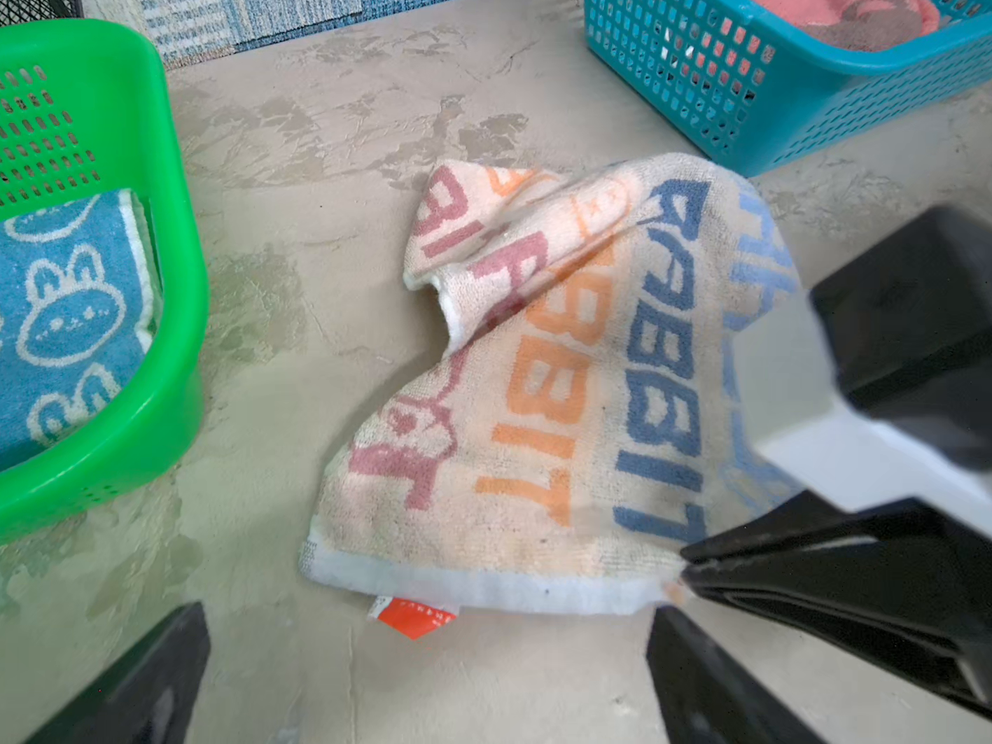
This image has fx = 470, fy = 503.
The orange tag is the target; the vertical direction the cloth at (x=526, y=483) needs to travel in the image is down.
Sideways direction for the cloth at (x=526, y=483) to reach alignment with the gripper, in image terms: left.
